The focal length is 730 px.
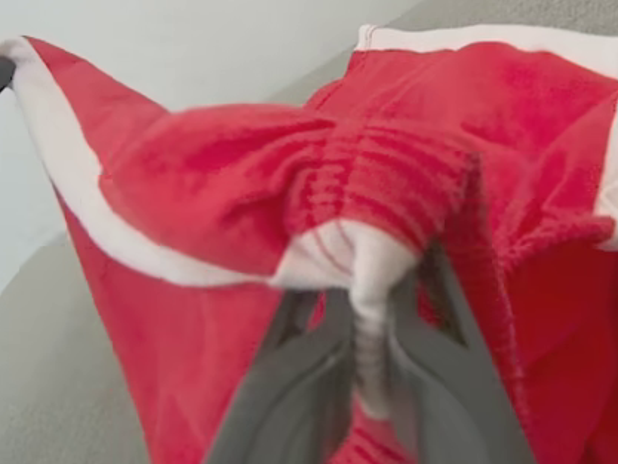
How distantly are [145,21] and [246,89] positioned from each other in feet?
0.340

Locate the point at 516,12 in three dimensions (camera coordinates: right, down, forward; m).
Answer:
(0.091, -0.097, 0.310)

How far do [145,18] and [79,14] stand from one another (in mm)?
63

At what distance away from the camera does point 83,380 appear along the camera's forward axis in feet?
1.308

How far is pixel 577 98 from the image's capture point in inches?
7.78

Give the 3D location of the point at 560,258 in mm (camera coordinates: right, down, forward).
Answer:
(53, 6, 150)

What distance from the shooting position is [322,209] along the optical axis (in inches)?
3.98

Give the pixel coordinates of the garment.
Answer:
(486,221)

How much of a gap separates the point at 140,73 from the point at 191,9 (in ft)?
0.316

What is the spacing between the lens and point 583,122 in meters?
0.180

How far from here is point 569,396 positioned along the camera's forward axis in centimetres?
15.4

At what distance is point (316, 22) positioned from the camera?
61.1cm

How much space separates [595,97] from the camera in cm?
19.4

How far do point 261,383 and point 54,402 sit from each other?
0.361 meters

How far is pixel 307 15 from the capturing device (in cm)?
60.9
